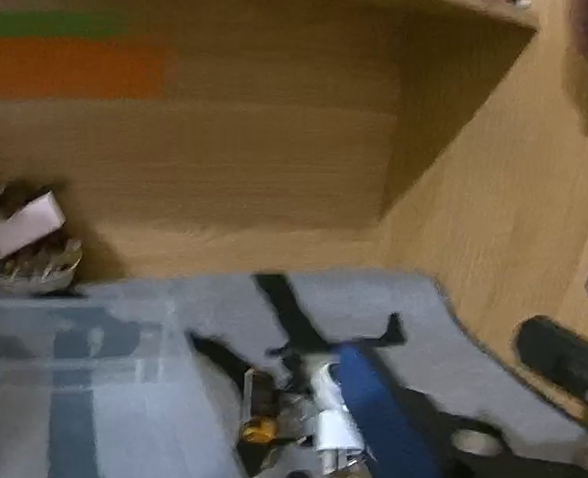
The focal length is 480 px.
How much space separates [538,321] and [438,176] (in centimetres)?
44.6

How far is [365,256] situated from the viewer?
70.3 centimetres

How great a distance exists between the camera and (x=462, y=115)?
528mm

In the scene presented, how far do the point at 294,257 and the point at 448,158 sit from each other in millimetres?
242

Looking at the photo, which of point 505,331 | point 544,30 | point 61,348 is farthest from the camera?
point 505,331

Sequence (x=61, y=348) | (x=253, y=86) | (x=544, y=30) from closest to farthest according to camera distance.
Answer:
(x=61, y=348) < (x=544, y=30) < (x=253, y=86)

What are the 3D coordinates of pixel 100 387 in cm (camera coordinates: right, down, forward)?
(-14.8, 12.1, 34.6)

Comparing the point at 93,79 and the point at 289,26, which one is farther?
the point at 289,26

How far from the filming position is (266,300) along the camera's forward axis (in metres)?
0.527

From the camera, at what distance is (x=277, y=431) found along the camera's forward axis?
34.9cm

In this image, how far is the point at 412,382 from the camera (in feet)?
1.451

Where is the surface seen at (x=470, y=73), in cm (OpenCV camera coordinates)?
(21.3, -18.2, 50.9)

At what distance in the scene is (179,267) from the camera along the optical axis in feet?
1.897

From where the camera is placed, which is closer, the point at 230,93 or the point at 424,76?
the point at 230,93

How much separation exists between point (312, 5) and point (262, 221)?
27.2 centimetres

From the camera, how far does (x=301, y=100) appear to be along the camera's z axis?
0.565 meters

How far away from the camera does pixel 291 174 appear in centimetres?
59.8

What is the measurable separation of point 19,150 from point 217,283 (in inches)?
10.45

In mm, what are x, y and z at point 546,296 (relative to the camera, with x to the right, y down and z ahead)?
(258, 58, 434)

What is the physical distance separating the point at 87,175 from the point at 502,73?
18.48 inches

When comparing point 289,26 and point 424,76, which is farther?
point 424,76

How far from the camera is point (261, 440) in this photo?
0.339 meters

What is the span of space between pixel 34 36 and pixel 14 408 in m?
0.358
